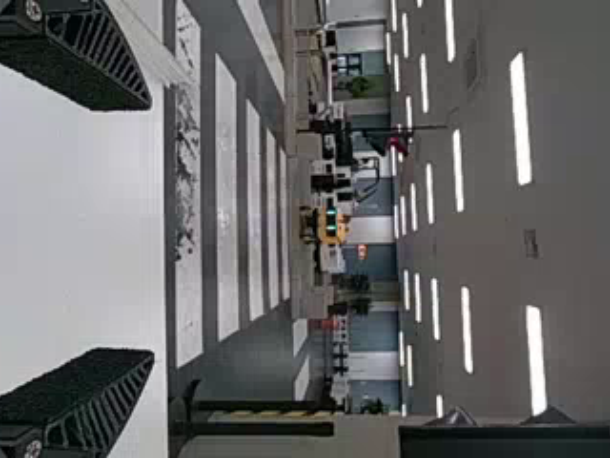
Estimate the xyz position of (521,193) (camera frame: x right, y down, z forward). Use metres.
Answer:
(2.133, -0.349, 4.061)

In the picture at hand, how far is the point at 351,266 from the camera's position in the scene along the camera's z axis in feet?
39.458

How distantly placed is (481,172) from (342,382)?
8.663 meters

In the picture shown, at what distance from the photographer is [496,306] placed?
4.847 m

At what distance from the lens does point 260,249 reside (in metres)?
4.529

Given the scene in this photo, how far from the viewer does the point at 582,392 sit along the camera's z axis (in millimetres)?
3059

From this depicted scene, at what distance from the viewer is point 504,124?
4.475m

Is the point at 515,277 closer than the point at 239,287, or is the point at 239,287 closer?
the point at 239,287

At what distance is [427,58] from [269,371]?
6.605m

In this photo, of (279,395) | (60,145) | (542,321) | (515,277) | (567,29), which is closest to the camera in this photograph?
(60,145)

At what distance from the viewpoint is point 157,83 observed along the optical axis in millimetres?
609

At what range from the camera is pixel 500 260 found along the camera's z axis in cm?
471.0

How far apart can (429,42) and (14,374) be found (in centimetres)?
907.7

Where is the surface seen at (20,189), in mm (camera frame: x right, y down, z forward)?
(-247, -34, 356)

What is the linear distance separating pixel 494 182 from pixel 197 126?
358.6 cm

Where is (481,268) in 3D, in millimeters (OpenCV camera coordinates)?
(2309, 513, 5411)

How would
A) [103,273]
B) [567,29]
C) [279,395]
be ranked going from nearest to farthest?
[103,273] → [567,29] → [279,395]

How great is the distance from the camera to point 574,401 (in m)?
3.163

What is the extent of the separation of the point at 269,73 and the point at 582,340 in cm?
447.2

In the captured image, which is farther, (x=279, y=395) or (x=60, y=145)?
(x=279, y=395)

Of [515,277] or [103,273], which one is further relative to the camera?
[515,277]

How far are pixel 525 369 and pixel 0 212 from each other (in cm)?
466.8

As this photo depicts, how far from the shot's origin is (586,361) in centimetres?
299.2
